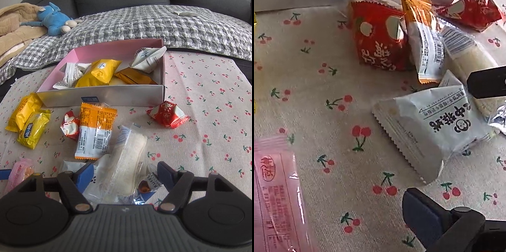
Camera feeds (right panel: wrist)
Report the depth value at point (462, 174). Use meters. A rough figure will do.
0.21m.
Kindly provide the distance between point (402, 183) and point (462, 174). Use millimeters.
45mm.
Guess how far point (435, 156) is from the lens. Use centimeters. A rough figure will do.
19cm.
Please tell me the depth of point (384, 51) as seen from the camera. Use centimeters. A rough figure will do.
21cm.
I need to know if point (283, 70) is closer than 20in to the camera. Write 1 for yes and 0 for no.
1
